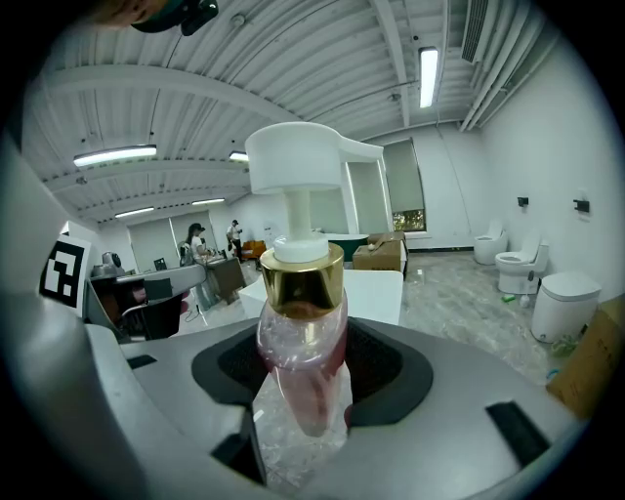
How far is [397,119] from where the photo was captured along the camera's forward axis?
2.084 metres

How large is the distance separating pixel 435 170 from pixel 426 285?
7.620ft

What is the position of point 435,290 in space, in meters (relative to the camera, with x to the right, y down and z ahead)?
(1.548, 0.554, 1.517)

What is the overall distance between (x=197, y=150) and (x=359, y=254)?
334.8 centimetres

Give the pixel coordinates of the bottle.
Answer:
(303, 332)

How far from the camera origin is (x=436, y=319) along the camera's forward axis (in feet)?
3.611

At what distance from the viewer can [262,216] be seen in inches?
205.44

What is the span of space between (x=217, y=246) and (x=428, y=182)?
679.7 centimetres

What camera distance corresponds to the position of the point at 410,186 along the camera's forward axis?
267.2cm

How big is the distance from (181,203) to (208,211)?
109.1 cm

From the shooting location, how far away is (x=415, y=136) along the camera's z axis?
2246mm

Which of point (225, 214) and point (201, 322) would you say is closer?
point (201, 322)

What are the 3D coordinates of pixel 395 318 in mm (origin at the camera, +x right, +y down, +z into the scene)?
(433, 376, 667)

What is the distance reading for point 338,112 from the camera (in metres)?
1.932

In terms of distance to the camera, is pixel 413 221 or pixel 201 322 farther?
pixel 413 221

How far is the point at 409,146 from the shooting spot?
2425 mm

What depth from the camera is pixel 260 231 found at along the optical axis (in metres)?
5.476

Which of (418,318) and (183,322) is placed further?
(183,322)
